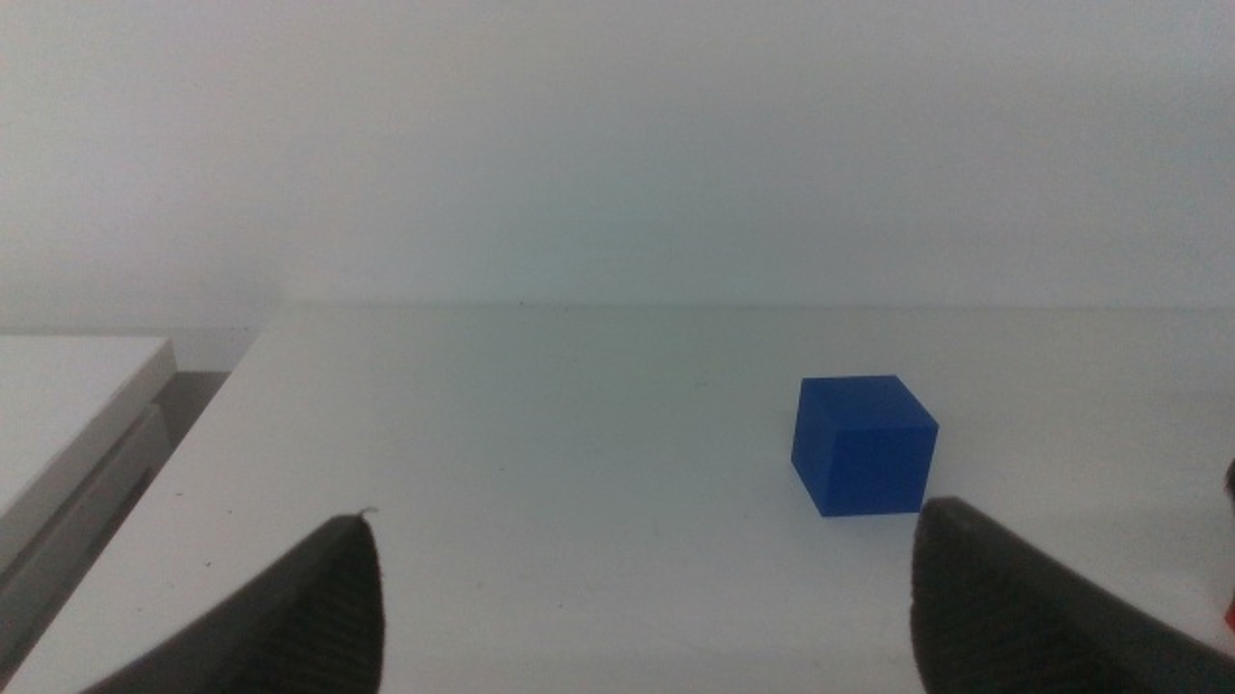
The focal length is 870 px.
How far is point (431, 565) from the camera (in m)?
0.393
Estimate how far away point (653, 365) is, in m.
0.567
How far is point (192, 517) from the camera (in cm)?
41.7
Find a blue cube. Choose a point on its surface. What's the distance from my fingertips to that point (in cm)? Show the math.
Where the fingertips would meet: at (645, 574), depth ≈ 11.9 cm
Blue cube: at (863, 434), depth ≈ 40.8 cm
Ahead = object depth - fingertip depth = 40.8 - 11.9 = 28.9 cm
Right of the fingertips ≈ 11.1 cm
Down from the fingertips ≈ 1.0 cm
Distance = √(ahead² + right² + down²) = √(28.9² + 11.1² + 1.0²) = 31.0 cm
